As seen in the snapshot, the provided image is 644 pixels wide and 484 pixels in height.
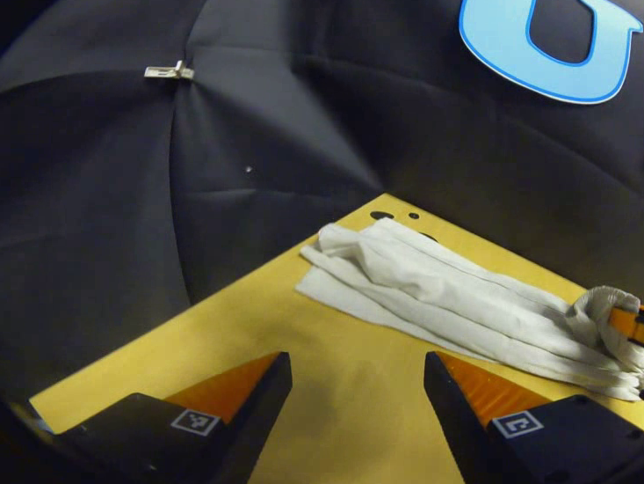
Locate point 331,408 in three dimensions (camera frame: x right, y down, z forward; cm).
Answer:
(0.2, 15.7, 19.5)

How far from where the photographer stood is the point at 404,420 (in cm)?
19.0

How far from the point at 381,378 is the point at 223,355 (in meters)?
0.144

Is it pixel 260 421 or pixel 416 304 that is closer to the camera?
pixel 260 421

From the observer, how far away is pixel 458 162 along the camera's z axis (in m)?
0.440

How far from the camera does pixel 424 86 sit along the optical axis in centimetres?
37.5

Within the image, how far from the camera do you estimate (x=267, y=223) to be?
632mm

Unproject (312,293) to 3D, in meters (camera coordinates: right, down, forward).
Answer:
(-0.012, 0.066, 0.312)

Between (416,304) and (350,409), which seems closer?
(350,409)

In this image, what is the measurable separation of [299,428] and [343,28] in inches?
24.85

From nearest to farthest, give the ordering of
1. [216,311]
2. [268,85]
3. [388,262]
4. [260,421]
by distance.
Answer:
1. [260,421]
2. [216,311]
3. [388,262]
4. [268,85]

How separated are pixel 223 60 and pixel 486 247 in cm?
67.3

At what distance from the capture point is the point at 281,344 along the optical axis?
0.245m

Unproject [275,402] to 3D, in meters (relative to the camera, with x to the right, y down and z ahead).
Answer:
(-0.025, 0.086, 0.112)

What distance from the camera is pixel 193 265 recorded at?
2.057 feet

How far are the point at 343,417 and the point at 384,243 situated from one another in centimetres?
27.8

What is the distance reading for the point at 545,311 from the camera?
32.9 cm

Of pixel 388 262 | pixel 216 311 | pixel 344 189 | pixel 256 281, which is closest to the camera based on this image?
pixel 216 311

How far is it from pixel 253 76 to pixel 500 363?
67.2 centimetres

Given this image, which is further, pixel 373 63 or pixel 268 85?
pixel 268 85

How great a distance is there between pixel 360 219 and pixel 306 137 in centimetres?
23.0

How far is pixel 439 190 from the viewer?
1.674ft

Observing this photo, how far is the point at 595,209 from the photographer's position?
310 millimetres
